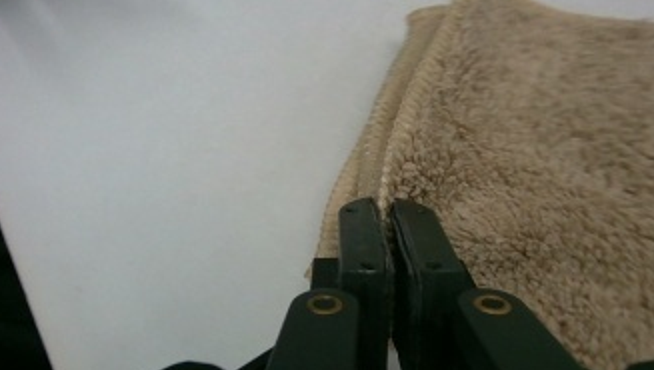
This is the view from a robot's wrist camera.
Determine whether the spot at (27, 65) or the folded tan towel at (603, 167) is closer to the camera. folded tan towel at (603, 167)
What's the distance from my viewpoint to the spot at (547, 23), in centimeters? 15.2
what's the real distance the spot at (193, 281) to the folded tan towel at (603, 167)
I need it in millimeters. 123
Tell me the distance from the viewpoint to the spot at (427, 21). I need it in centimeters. 17.2
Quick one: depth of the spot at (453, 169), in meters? 0.118
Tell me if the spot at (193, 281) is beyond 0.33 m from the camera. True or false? False
